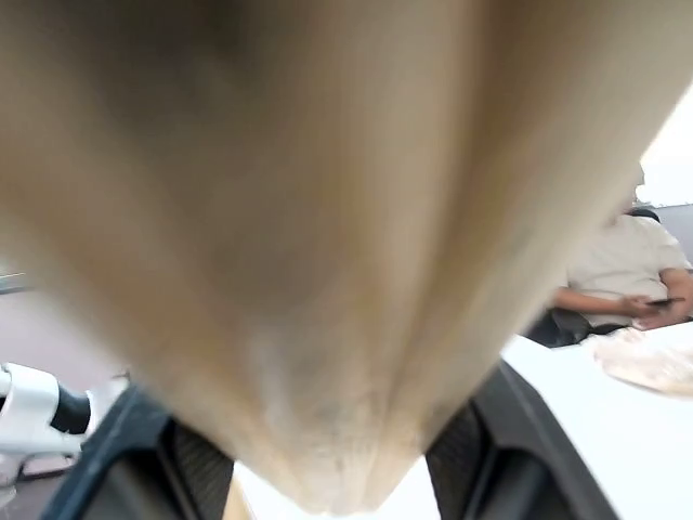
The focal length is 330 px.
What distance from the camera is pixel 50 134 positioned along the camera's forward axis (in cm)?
4.3

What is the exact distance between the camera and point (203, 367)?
65 mm

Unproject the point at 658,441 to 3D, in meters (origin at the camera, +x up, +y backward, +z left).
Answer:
(-0.205, -0.408, -0.405)

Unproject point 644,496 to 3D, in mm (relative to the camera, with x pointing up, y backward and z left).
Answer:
(-231, -340, -325)

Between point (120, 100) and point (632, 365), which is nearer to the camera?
point (120, 100)

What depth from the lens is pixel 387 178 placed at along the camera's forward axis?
0.04 meters

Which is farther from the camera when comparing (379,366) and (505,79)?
(379,366)

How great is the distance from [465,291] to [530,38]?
0.113ft

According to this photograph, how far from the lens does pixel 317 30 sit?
36mm

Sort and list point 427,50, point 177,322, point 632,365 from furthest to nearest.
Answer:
1. point 632,365
2. point 177,322
3. point 427,50

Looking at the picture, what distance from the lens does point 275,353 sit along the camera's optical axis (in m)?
0.06

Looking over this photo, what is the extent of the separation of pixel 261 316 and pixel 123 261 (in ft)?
0.07

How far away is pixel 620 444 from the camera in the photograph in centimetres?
41.5

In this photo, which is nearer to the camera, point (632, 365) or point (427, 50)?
point (427, 50)

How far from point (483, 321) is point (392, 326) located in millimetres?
19

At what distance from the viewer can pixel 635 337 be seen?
23.40 inches

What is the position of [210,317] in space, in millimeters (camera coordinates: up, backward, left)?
(-7, -57, 22)

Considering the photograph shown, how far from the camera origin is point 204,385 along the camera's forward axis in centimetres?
6.7

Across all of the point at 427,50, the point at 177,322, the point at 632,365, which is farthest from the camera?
the point at 632,365

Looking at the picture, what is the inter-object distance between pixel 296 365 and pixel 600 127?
58 millimetres

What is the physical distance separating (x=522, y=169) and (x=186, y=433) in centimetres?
6.9

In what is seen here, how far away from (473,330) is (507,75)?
42mm

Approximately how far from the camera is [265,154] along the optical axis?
0.131 ft
